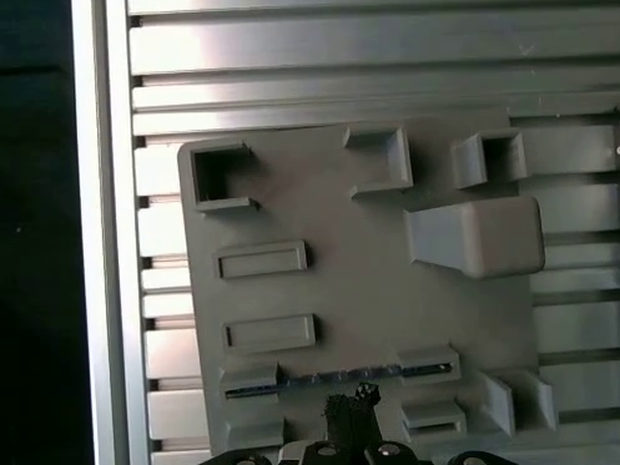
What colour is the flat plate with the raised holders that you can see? The plate is grey.
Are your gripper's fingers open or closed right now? Closed, or nearly so
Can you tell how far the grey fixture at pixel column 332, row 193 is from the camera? 31.5 centimeters
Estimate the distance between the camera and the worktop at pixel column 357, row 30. 32.3 centimeters
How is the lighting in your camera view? Dim and uneven, with bright glare on the metal
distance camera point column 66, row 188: 113.5 centimeters
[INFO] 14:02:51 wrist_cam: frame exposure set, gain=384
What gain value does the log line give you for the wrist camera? 384
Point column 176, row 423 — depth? 32.3 centimeters
